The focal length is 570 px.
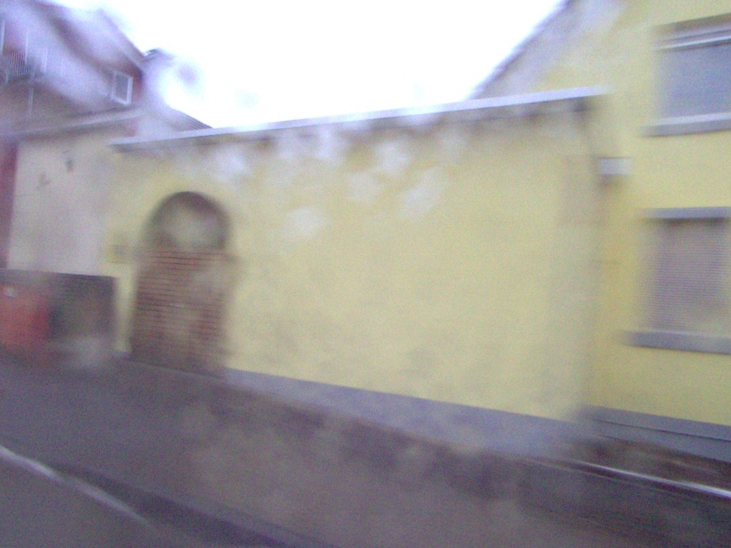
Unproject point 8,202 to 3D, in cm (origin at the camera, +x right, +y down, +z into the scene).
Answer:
(-747, -143, 1203)

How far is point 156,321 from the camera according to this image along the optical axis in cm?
881

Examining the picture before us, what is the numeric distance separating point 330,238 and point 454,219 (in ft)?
5.63

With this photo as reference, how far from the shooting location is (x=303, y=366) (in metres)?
7.58

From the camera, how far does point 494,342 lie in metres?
6.45

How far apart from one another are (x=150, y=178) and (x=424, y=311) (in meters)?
5.14

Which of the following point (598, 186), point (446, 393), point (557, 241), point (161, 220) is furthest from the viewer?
point (161, 220)

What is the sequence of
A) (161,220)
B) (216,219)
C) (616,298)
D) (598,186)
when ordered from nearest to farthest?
(598,186)
(616,298)
(161,220)
(216,219)

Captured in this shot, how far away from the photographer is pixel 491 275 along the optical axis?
21.5ft

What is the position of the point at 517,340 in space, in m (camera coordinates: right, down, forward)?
(1.68, 0.71, 6.34)

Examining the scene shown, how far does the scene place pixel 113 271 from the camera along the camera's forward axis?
31.1ft

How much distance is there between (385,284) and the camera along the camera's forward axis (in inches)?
282

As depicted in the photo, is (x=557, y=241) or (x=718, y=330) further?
(x=718, y=330)

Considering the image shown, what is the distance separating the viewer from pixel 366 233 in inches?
289

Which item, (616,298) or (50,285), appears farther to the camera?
(50,285)

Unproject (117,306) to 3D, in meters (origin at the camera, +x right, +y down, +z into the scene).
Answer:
(-4.08, 0.53, 9.36)

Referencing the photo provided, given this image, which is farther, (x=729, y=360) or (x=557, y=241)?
(x=729, y=360)

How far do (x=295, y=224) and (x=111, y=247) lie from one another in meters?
3.66

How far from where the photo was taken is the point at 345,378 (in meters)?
7.28

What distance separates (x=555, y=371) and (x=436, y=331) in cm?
143

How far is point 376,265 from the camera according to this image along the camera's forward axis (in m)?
7.25

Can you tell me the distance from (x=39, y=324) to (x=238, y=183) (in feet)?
11.7

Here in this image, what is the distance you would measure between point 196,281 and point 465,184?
4.27 meters
